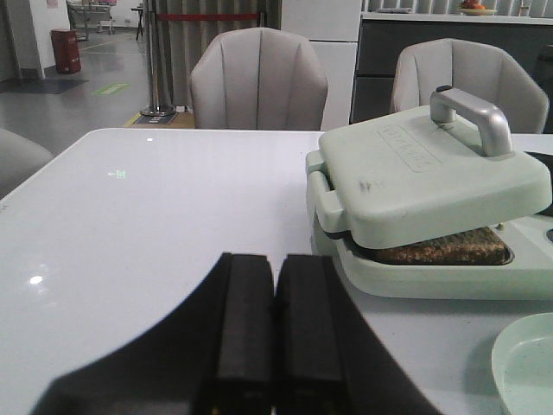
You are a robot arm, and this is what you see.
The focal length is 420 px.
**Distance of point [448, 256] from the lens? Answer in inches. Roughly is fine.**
The depth is 14 in.

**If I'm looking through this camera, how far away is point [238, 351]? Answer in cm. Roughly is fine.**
Maybe 8 cm.

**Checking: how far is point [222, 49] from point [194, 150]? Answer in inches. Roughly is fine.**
Best guess: 34 in.

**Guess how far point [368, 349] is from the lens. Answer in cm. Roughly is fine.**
Roughly 8 cm from the viewpoint.

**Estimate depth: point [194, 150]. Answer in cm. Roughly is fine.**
It's roughly 79 cm from the lens.

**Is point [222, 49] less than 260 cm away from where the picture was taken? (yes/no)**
Yes.

